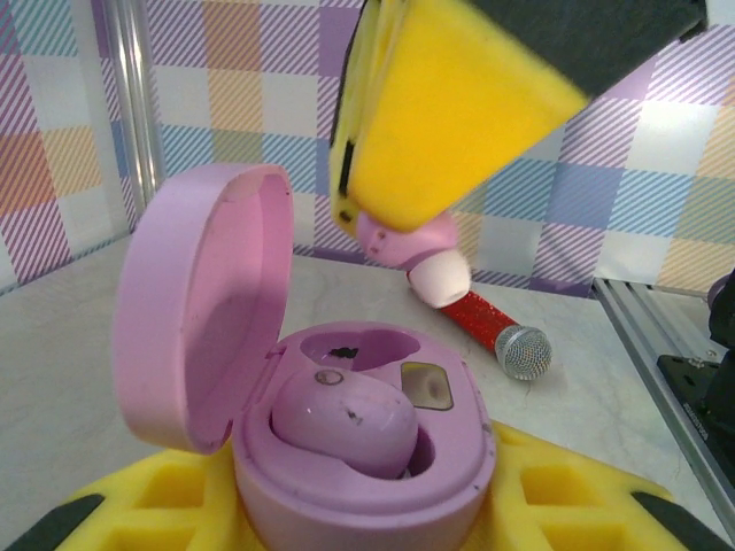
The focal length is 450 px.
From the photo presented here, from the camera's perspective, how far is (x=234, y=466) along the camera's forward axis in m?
0.061

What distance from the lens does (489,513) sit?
0.058 m

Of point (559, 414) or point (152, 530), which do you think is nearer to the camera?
point (152, 530)

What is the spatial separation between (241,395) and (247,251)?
0.089 feet

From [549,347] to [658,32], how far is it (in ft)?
1.264

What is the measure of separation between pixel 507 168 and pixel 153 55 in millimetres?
563

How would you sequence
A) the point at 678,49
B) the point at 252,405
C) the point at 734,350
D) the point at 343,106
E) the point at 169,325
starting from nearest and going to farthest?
the point at 169,325 < the point at 252,405 < the point at 343,106 < the point at 734,350 < the point at 678,49

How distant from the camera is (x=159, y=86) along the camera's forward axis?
2.321 feet

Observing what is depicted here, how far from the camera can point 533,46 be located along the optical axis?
0.069 m

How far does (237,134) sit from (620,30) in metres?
0.710

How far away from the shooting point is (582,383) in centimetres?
43.6

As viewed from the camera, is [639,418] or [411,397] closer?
[411,397]

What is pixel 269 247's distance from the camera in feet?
0.310

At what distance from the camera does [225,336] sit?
8.5 cm

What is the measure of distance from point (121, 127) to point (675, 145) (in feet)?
2.651

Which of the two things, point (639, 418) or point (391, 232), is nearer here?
point (391, 232)

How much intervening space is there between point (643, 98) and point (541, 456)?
0.660m

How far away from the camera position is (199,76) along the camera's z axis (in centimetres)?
68.9

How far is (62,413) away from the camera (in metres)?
0.357

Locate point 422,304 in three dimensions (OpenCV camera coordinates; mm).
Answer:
(76, 35, 562)

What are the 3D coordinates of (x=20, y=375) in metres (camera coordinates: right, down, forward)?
(-0.301, 0.088, 0.394)

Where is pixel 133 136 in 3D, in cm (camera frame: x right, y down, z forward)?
(-36.3, -22.5, 71.5)

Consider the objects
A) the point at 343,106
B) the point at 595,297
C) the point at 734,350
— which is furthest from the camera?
the point at 595,297
